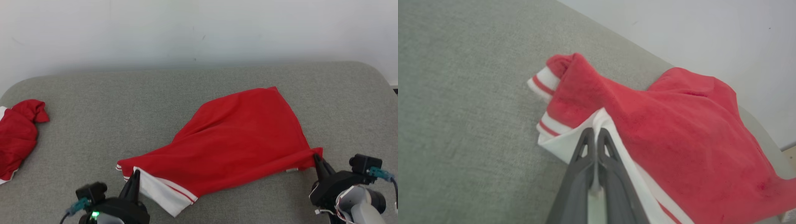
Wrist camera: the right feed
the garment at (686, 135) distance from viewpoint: 15.6 cm.
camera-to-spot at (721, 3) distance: 52.3 cm.
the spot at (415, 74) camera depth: 11.3 cm.
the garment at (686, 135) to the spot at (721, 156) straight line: 6.3 cm.
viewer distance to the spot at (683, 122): 16.1 cm.
